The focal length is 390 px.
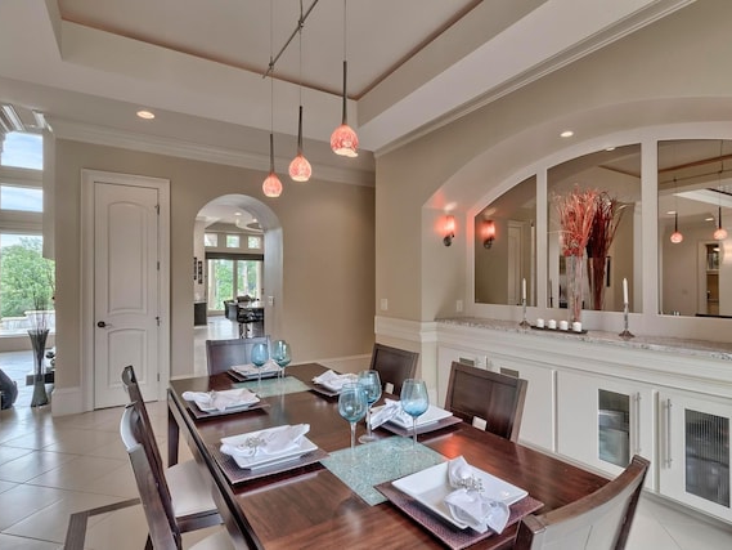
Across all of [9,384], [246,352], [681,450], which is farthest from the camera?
[9,384]

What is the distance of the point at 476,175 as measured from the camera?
142 inches

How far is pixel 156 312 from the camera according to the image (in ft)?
14.6

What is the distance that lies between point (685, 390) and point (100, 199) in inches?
205

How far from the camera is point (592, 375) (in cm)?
259

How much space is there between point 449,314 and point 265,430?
286 centimetres

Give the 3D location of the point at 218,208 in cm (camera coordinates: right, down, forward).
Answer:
(-320, -145, 853)

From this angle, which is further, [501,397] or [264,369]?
[264,369]

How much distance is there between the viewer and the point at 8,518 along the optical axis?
2.34 metres

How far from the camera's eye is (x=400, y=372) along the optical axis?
2351 millimetres

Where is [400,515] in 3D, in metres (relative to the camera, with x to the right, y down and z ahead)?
(0.09, 0.63, 1.02)

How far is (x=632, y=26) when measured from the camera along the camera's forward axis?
7.27 feet

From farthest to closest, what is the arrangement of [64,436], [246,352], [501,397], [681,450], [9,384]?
[9,384] > [64,436] > [246,352] > [681,450] > [501,397]

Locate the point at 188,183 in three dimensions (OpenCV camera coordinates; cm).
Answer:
(-207, -107, 461)

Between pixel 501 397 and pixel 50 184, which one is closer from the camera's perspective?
pixel 501 397

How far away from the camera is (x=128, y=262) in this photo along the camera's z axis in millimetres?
4325

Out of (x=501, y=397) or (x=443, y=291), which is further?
(x=443, y=291)

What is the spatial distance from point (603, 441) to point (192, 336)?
4.14 metres

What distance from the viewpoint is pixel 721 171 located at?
246 cm

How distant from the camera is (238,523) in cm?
106

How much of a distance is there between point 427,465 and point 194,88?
2.99 m

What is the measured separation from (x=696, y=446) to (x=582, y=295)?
3.88 feet

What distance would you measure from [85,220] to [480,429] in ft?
14.3
